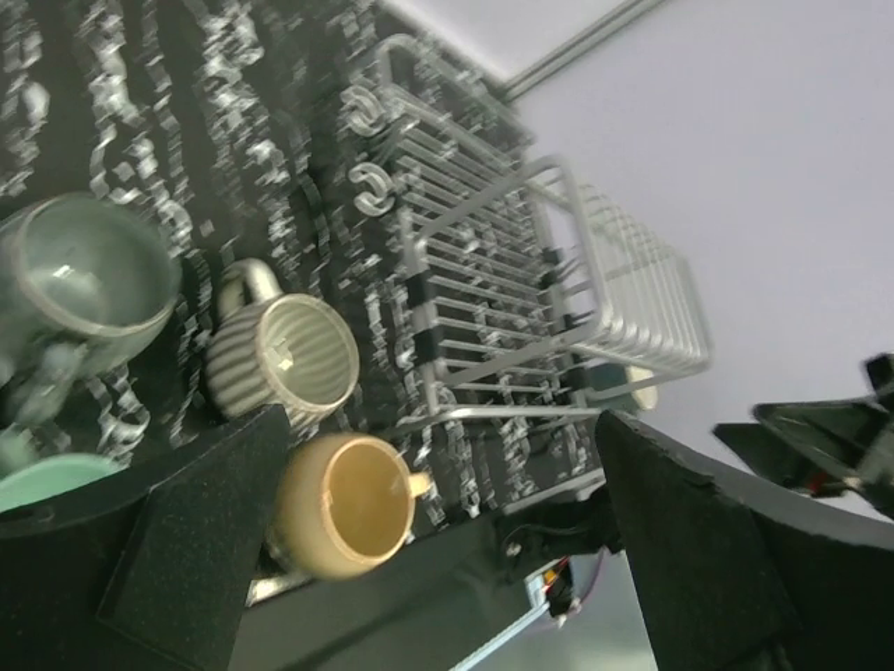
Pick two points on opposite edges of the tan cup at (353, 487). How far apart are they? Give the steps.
Physical span ≈ 9.9 cm
Edge pixels: (312, 575), (376, 439)
Apparent span = √((376 - 312)² + (575 - 439)²) = 150 px
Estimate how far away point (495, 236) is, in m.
0.803
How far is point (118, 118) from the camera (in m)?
0.408
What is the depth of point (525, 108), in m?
1.054
